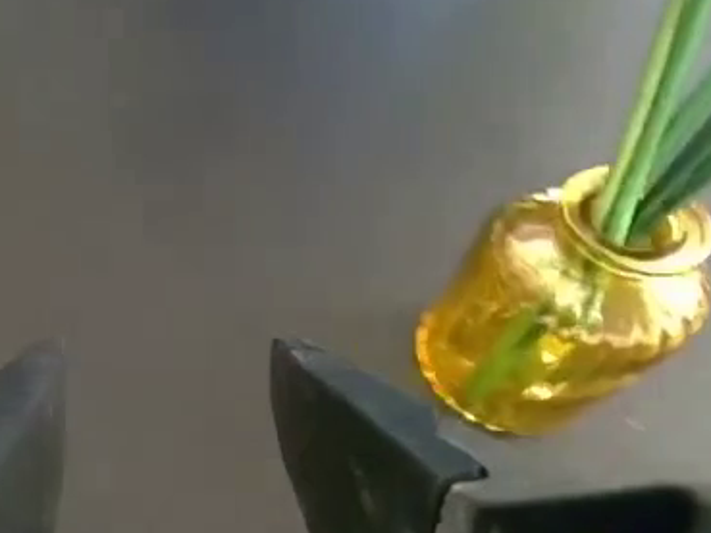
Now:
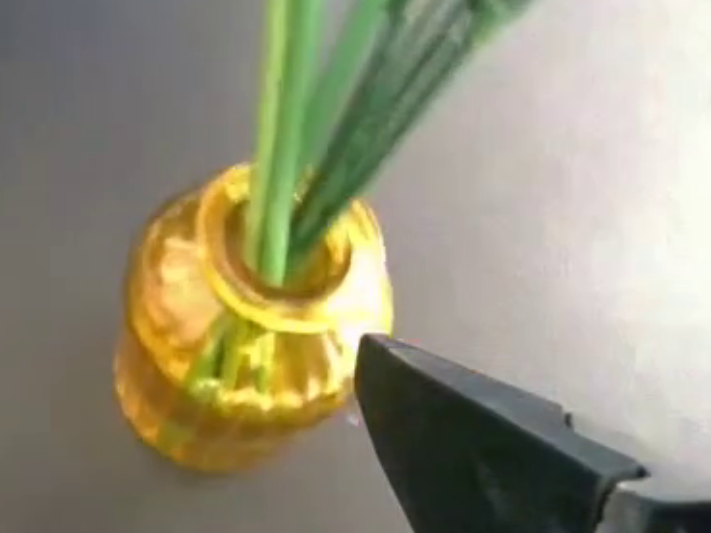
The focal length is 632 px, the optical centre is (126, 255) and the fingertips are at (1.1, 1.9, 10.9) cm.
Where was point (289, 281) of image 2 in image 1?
[631, 246]
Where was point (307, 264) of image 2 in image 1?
[645, 238]
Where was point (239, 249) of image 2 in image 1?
[589, 222]
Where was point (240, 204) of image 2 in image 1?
[592, 194]
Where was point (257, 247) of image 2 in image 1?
[605, 221]
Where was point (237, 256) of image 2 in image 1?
[588, 227]
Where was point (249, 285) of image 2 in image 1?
[599, 244]
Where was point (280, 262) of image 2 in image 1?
[623, 234]
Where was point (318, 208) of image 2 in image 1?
[661, 200]
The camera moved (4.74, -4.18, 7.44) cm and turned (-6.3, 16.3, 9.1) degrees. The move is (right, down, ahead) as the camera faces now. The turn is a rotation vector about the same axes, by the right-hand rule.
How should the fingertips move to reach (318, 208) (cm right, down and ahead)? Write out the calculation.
Same point in image 1: (661, 200)
Lens distortion: small
With the camera's turn undone = (661, 200) rotated by (6.3, -16.3, -9.1) degrees = (397, 85)
Disparity in y = 85 − 208 = -123 px
Pixels from centre = 85 − 255 = -170 px
Depth = (focal length × move down − pixels from centre × move ahead) / disparity = (632 × (-4.18) − (-170) × 7.44) / (-123) = (-2641.76 − (-1264.8)) / (-123) = -1376.96 / (-123) = 11.2 cm
Right of the camera = (x − centre x) × depth / focal length = (318 − 126) × 11.2 / 632 = 3.4 cm
Down from the camera = (y − centre y) × depth / focal length = (208 − 255) × 11.2 / 632 = -0.8 cm
Offset = (right, down, depth) − fingertips = (3.4, -0.8, 11.2) − (1.1, 1.9, 10.9) = (2.3, -2.7, 0.3) cm
Is that point where the fingertips would close? no
